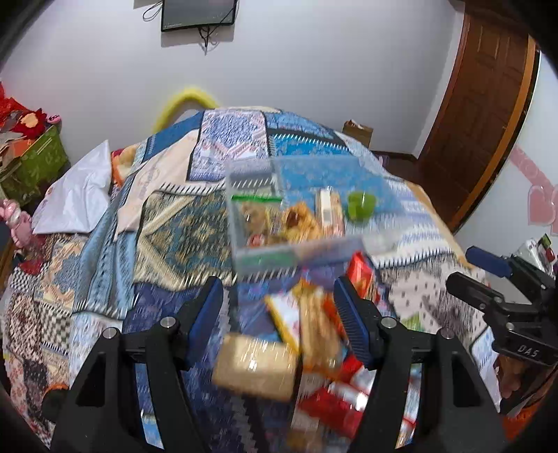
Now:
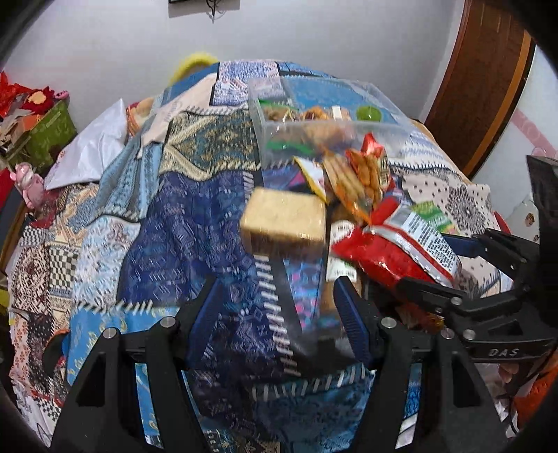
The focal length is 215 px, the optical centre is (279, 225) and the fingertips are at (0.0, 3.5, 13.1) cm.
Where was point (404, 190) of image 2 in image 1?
[390, 302]
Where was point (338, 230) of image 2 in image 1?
[307, 383]
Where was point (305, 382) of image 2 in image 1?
out of view
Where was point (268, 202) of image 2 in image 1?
[239, 355]
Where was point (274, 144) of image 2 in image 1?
[250, 258]
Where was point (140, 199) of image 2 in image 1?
[118, 298]
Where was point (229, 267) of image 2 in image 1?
[208, 394]
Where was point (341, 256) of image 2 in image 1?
[305, 412]
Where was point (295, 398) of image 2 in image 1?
out of view
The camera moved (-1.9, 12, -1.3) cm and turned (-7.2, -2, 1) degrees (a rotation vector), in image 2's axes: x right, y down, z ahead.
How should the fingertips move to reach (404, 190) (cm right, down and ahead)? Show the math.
Match in image 1: (390, 302)
Lens distortion: too large to triangulate
Depth ≈ 26.2 cm
Right of the camera ≈ 17.6 cm
Down from the camera ≈ -4.9 cm
Offset = (right, down, depth) − fingertips = (17.6, -4.9, 26.2) − (0.0, 3.5, 13.1) = (17.6, -8.4, 13.1) cm
Is that point where the fingertips would close? no
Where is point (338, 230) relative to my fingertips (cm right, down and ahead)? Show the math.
Match in image 1: (307, 383)
Lens distortion: too large to triangulate
Depth ≈ 18.7 cm
Right of the camera ≈ 5.3 cm
Down from the camera ≈ 0.5 cm
Offset = (right, down, depth) − fingertips = (5.3, 0.5, 18.7) − (0.0, 3.5, 13.1) = (5.3, -3.0, 5.6) cm
Is that point where the fingertips would close? no
